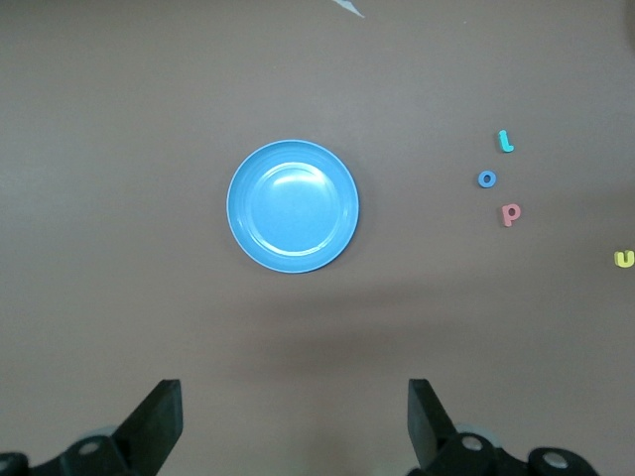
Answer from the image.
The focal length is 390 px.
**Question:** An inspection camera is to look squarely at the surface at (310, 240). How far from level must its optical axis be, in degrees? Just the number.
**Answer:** 87

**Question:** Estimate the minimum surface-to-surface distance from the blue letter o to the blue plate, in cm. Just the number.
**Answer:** 18

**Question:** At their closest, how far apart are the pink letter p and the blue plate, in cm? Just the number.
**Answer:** 21

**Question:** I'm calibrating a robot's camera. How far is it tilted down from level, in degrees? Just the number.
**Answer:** 83

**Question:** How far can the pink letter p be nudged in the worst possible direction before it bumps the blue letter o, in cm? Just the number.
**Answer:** 3

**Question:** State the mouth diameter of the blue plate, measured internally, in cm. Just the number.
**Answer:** 18

